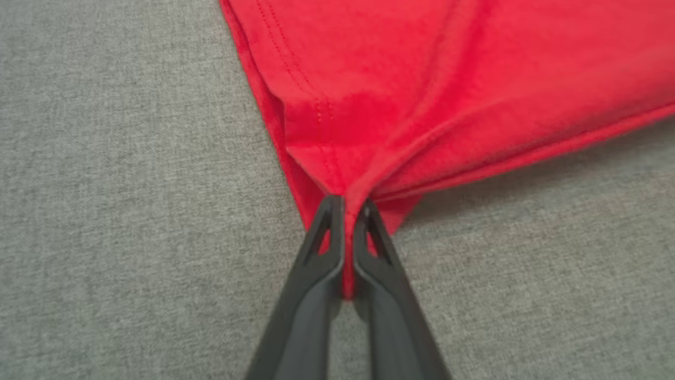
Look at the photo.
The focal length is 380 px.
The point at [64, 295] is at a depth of 113 mm.
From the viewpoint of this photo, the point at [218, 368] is 109 mm away.
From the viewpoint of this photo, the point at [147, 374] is 106 mm away.
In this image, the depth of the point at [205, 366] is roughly 109 mm.
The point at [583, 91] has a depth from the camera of 151 mm.
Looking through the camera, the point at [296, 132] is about 140 mm away.
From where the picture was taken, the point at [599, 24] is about 184 mm away.
